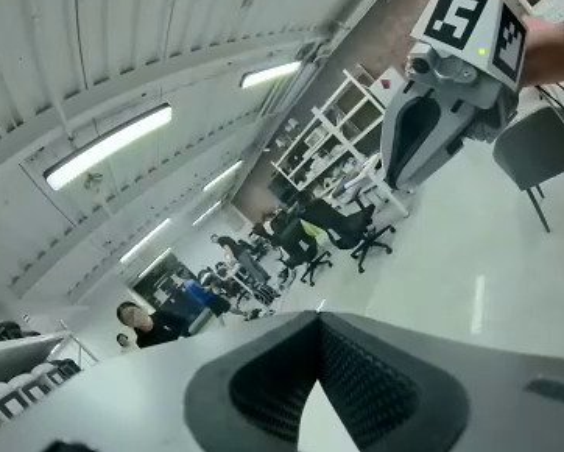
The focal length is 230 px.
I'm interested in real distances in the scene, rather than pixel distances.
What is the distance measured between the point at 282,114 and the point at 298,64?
1.812 metres

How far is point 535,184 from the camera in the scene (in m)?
0.805

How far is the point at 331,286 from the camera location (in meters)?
3.037

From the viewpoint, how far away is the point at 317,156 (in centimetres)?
484.5

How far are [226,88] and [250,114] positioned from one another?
1.424 meters

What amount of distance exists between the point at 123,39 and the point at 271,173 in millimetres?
4294

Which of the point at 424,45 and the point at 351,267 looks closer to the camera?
the point at 424,45

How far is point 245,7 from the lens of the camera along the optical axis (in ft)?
6.056

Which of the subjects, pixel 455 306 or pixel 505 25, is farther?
pixel 455 306

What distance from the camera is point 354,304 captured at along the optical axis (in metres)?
2.361

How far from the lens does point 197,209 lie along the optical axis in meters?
5.644

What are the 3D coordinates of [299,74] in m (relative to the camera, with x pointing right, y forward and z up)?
(0.266, 3.836, 2.801)

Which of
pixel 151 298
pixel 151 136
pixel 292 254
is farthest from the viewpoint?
pixel 151 298

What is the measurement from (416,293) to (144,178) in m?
3.749

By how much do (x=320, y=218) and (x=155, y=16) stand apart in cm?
237.5

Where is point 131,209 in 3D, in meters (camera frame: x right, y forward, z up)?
(-2.625, 3.854, 0.241)

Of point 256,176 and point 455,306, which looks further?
point 256,176

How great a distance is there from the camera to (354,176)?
9.225 ft

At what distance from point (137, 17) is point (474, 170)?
141.44 inches

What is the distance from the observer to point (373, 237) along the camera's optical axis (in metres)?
2.741

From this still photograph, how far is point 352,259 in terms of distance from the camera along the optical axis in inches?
121.73

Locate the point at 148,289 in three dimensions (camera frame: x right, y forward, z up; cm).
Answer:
(-329.8, 554.6, -158.1)

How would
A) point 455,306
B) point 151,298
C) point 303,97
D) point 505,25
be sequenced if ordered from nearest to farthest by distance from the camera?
1. point 505,25
2. point 455,306
3. point 303,97
4. point 151,298
